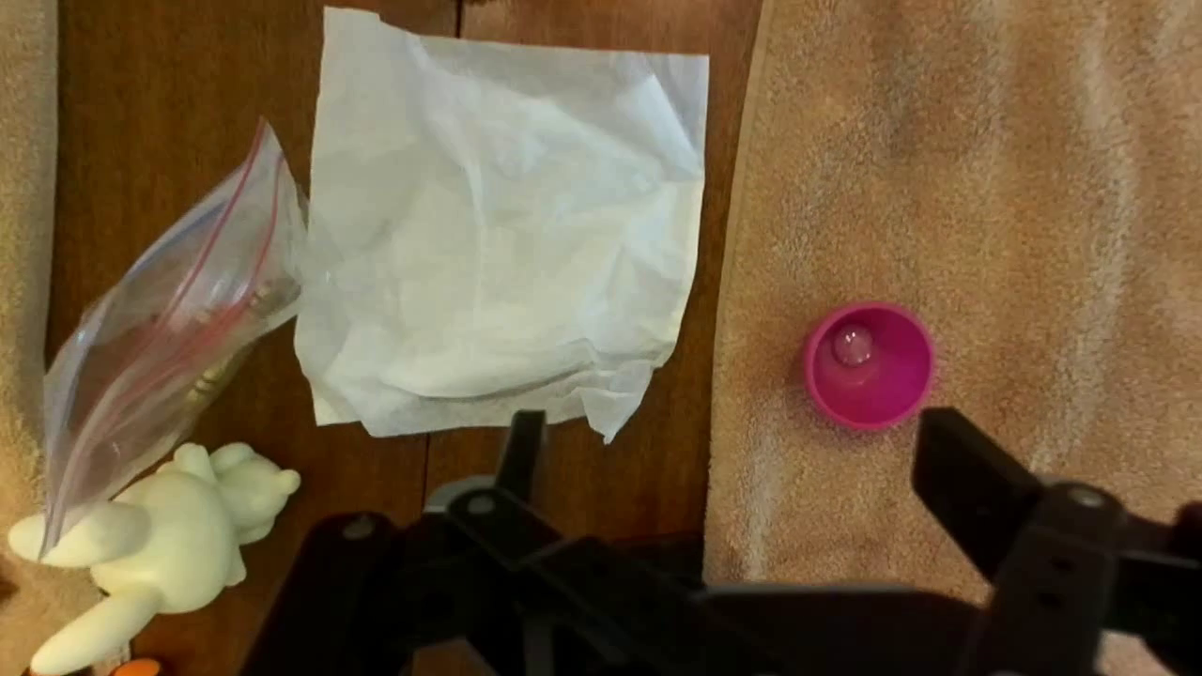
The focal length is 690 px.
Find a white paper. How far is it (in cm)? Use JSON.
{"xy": [511, 156], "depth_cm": 31.3}
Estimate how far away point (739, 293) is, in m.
0.341
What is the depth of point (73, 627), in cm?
24.7
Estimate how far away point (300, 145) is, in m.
0.335
